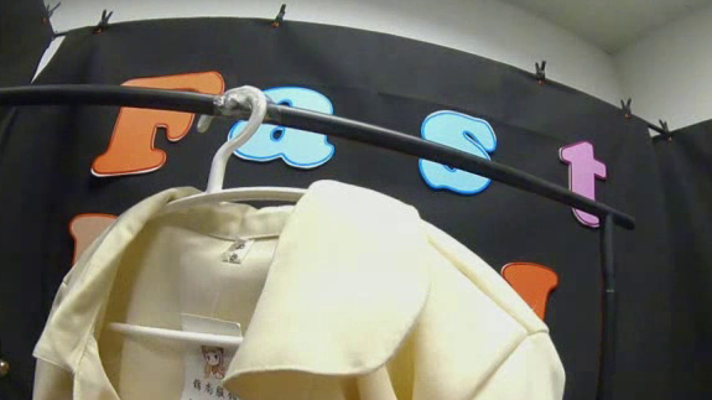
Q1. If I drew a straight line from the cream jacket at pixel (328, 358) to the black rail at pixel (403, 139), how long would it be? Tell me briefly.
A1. Around 25.6cm.

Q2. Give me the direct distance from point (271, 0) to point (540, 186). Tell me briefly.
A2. 182.4cm

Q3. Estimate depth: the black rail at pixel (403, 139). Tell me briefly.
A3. Roughly 32.9cm from the viewpoint.

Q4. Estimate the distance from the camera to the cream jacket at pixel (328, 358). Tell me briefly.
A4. Looks like 10.1cm.

